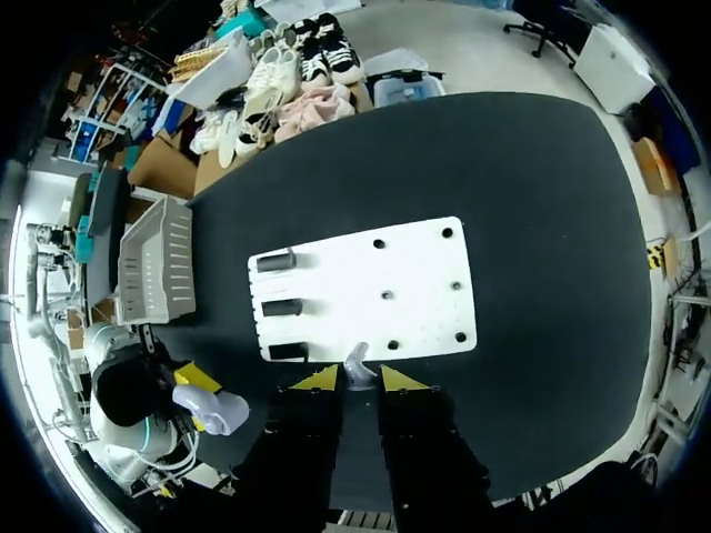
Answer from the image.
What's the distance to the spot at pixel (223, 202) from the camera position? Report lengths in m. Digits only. 0.357
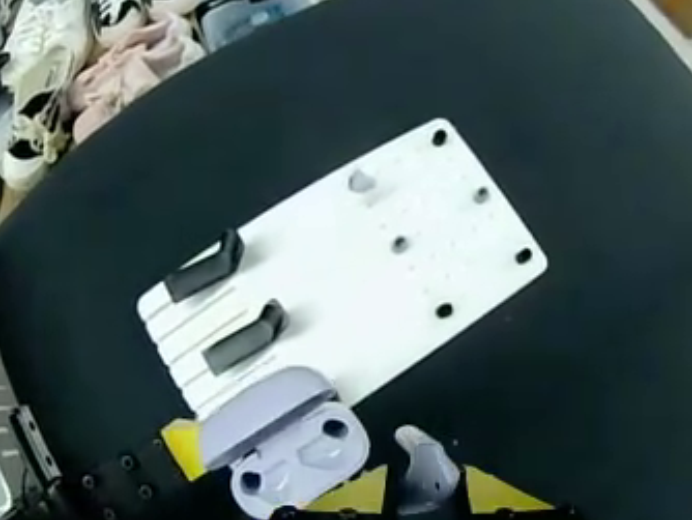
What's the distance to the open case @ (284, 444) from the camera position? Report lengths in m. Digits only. 0.129
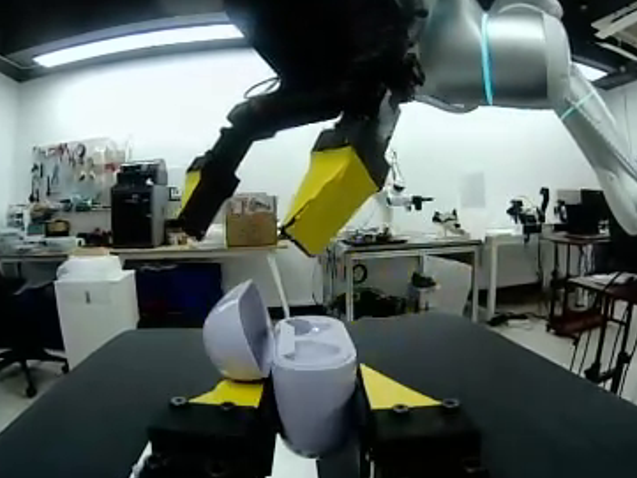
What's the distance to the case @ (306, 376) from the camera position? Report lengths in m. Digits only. 0.106
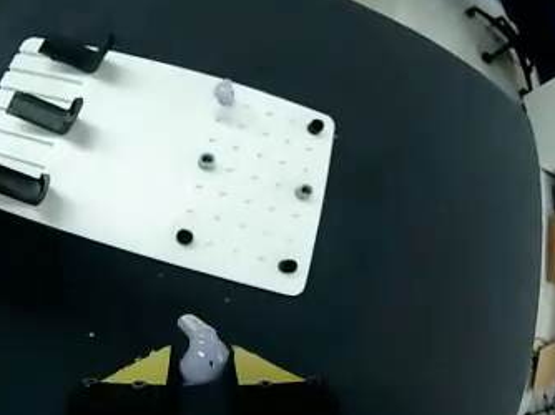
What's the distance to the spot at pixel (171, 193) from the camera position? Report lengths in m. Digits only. 0.252
